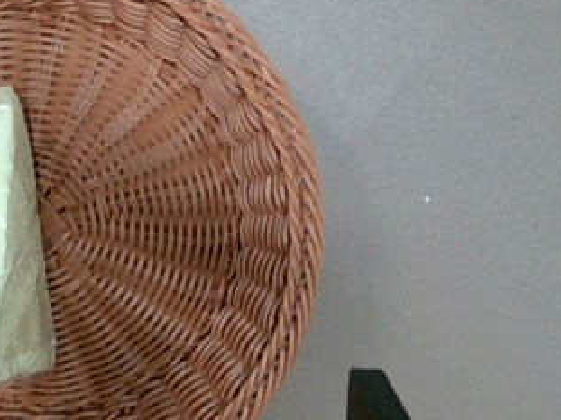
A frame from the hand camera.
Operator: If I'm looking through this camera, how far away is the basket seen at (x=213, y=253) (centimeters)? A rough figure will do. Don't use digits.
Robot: Thirty-seven centimetres
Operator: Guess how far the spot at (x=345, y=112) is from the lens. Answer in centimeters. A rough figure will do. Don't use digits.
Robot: Thirty-eight centimetres
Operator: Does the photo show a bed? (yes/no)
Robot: No
